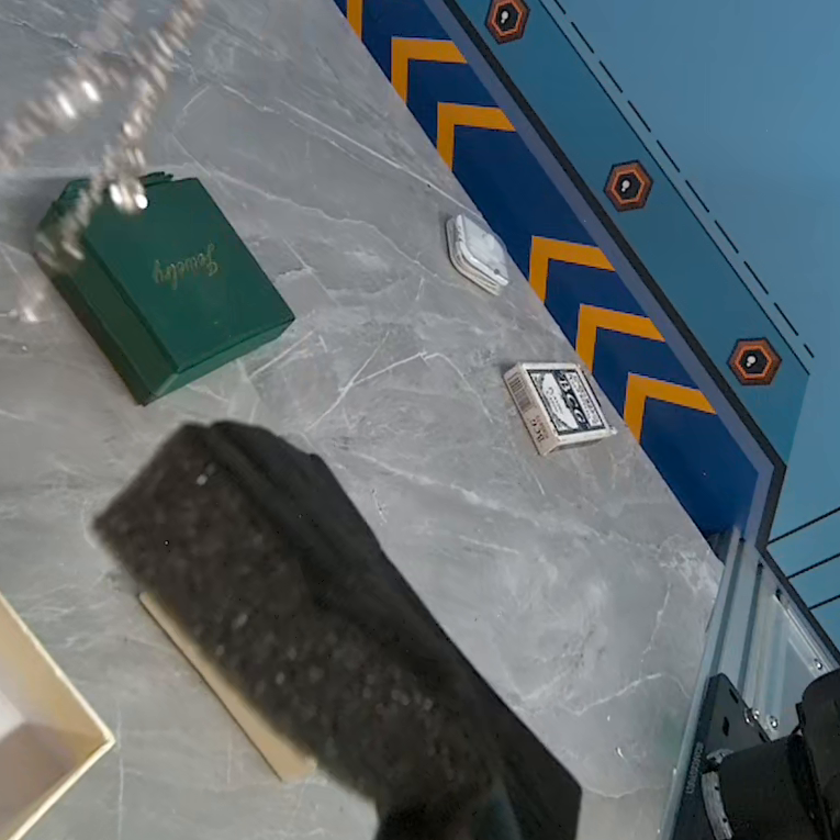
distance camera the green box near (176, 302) Its depth is about 0.324 metres.
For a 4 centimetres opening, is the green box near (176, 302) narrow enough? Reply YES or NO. NO
